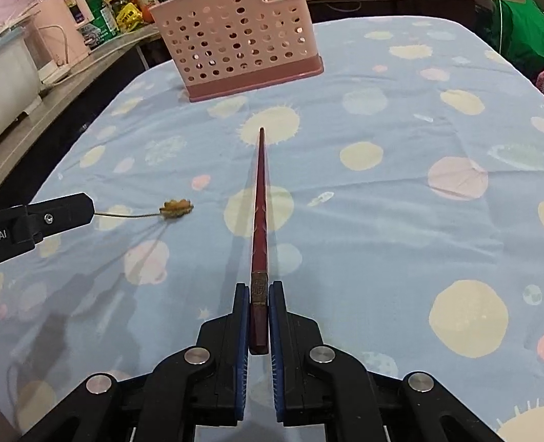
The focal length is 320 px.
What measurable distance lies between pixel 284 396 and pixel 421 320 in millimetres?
118

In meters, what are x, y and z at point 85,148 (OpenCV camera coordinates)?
(-0.279, -0.108, 0.410)

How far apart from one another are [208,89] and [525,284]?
0.40 m

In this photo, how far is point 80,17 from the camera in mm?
667

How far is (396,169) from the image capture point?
22.6cm

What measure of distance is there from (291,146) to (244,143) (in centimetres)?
5.0

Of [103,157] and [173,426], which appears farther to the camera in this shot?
[103,157]

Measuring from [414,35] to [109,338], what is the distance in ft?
1.80

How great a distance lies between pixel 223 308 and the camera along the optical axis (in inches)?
7.49

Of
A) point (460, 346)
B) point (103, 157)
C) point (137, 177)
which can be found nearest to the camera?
point (460, 346)

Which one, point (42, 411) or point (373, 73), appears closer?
point (42, 411)

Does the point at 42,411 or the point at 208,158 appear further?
the point at 208,158

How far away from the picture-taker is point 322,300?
0.18 metres

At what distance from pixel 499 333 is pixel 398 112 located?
8.36 inches

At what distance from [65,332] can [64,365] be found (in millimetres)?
30

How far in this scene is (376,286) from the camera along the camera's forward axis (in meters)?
0.17

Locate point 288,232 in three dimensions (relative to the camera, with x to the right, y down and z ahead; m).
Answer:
(0.011, 0.008, 0.216)

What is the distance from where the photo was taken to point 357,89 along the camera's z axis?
0.31m

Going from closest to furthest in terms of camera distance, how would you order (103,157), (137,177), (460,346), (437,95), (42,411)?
(460,346), (42,411), (437,95), (137,177), (103,157)

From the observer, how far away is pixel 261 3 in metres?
0.30

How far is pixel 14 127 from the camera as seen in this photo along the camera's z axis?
468mm

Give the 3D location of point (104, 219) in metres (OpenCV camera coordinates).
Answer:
(-0.165, -0.001, 0.284)

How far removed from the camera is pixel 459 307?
14.9 centimetres
